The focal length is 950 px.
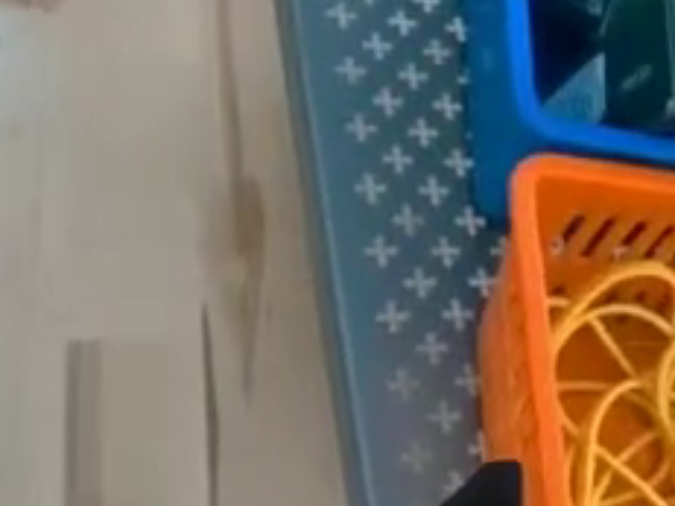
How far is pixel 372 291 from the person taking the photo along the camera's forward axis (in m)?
0.21

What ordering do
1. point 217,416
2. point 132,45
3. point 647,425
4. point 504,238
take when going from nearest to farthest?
1. point 647,425
2. point 504,238
3. point 217,416
4. point 132,45

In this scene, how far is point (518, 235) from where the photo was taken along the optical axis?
165 mm

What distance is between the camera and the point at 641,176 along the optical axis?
0.18 m

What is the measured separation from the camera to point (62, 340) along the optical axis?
334 mm

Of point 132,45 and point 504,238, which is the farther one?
point 132,45

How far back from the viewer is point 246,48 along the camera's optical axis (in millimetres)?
398

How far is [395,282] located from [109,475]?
5.81 inches

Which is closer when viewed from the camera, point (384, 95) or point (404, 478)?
point (404, 478)

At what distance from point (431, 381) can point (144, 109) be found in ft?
0.67

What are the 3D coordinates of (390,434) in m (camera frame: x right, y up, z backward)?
(0.011, -0.038, -0.201)

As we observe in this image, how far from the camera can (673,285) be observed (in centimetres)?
19.9

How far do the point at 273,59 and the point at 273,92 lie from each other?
15mm

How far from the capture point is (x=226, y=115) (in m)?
0.38

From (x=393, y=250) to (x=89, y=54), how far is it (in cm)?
20.2

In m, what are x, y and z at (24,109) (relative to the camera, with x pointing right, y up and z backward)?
(-0.105, 0.048, -0.365)

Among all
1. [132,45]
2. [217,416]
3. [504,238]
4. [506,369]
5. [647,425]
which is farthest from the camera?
[132,45]

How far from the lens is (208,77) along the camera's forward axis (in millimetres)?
389

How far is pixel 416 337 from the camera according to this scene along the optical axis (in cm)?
21.2

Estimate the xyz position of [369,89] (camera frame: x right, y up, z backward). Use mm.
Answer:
(9, 39, -237)

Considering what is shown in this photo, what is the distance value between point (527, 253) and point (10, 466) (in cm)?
21.1

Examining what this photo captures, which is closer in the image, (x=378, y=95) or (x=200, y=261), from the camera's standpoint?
(x=378, y=95)

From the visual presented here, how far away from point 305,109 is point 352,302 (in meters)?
0.05
